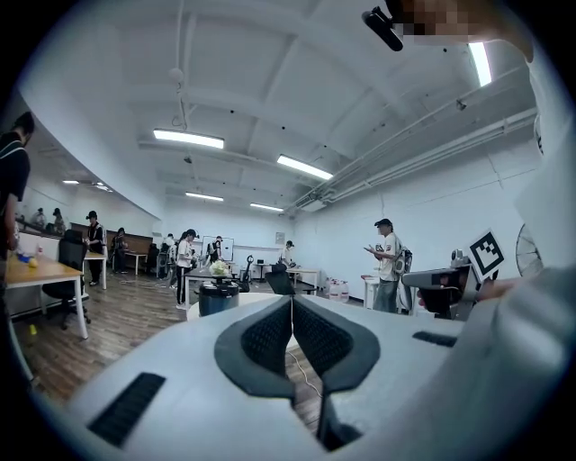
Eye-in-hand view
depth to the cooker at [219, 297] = 68 cm
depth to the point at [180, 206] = 470 cm
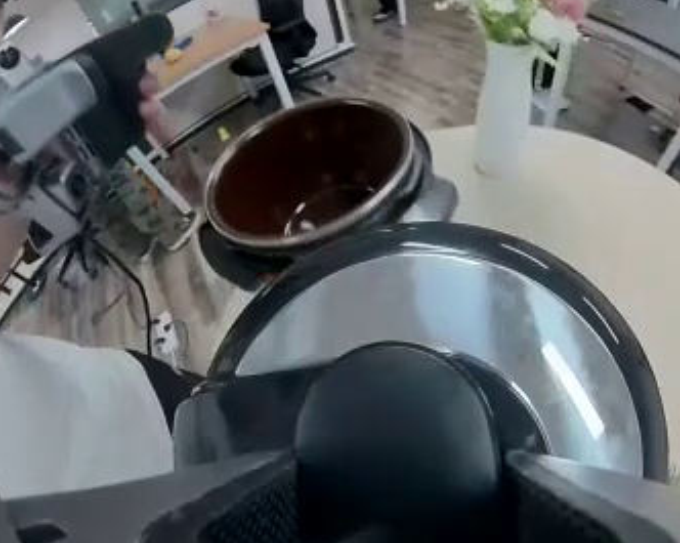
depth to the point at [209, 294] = 160 cm
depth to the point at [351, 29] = 324 cm
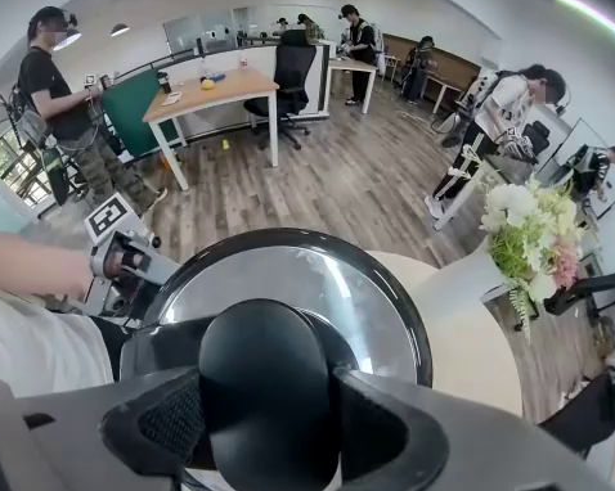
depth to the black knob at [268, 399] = 8 cm
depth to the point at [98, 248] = 15 cm
